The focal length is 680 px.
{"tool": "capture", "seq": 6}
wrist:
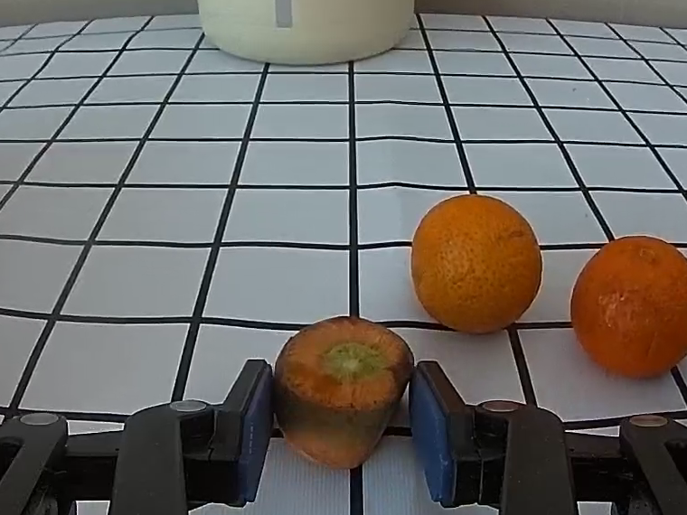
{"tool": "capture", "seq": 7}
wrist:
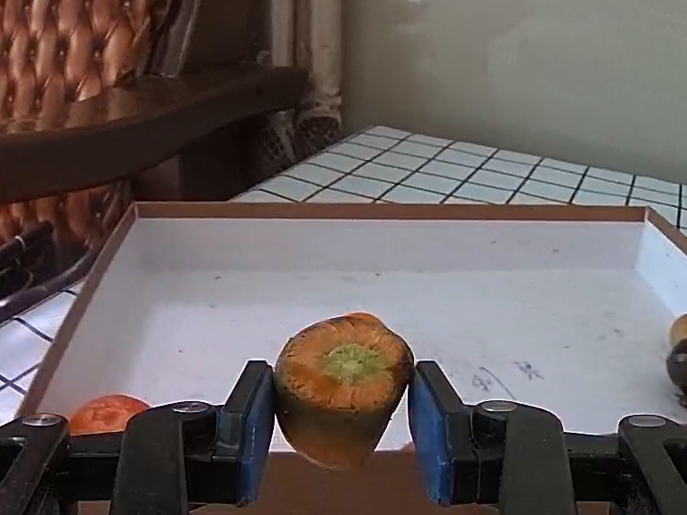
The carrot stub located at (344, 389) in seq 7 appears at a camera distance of 13.3 cm.
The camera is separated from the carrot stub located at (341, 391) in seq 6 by 13.4 cm.
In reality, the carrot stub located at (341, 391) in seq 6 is 2.7 cm wide.
